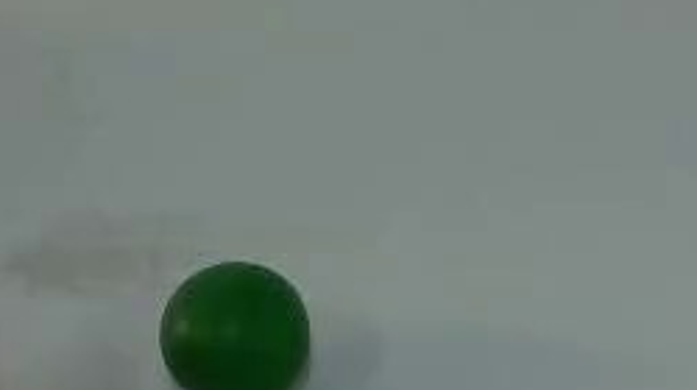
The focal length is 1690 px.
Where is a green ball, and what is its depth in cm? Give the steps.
Pixel: (232, 321)
Endpoints: (160, 337), (308, 337)
Span in pixels = 308 - 160 = 148 px
Physical span ≈ 4.3 cm
Depth = focal length * physical span / span in pixels = 1690 * 4.3 / 148 = 49.1 cm
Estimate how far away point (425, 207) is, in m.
0.565
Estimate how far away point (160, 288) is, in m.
0.545
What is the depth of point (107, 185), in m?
0.578
